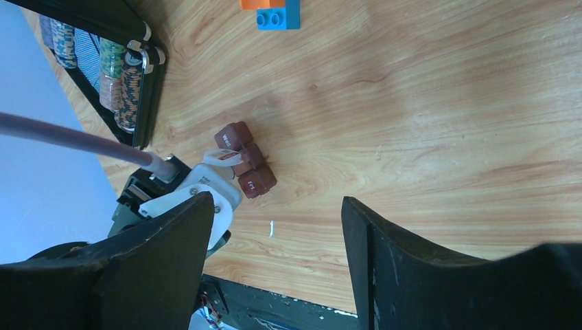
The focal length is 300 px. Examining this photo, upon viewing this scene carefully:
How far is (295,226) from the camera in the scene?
1.162ft

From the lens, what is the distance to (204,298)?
610mm

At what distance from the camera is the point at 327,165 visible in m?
0.29

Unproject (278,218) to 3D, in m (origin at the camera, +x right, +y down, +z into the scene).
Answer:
(-0.012, 0.069, 0.369)

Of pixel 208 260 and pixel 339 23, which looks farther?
pixel 208 260

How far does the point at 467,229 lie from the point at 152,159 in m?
0.23

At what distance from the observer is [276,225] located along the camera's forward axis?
37.6cm

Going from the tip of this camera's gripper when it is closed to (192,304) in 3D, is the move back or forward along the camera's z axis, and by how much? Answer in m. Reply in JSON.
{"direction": "back", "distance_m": 0.029}

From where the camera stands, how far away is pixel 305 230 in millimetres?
345

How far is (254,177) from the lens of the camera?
1.081 feet

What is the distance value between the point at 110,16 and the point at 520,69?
34.8cm

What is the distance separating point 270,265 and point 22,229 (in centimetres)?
62.7

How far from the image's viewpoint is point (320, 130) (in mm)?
277

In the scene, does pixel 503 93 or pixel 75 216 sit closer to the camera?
pixel 503 93

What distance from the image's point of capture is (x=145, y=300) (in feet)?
0.27

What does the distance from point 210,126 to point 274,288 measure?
25.4 centimetres

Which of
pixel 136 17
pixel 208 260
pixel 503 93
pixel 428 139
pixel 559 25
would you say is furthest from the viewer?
pixel 208 260

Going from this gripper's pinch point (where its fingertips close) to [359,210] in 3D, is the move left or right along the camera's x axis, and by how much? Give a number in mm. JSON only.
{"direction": "right", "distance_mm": 33}

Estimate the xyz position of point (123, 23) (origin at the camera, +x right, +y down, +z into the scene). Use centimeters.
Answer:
(-17.2, -14.6, 30.4)

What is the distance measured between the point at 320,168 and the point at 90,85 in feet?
1.51

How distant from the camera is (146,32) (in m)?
0.33

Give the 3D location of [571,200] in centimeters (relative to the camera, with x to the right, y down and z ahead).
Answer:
(17.4, 2.3, 17.9)

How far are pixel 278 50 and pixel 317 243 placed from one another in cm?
21.3

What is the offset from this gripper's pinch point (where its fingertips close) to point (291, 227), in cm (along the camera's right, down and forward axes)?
(1.0, 6.0, 20.9)

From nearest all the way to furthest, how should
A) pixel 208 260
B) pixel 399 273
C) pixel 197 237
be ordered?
1. pixel 399 273
2. pixel 197 237
3. pixel 208 260

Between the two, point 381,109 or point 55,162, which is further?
point 55,162

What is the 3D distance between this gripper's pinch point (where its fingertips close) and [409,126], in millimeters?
132
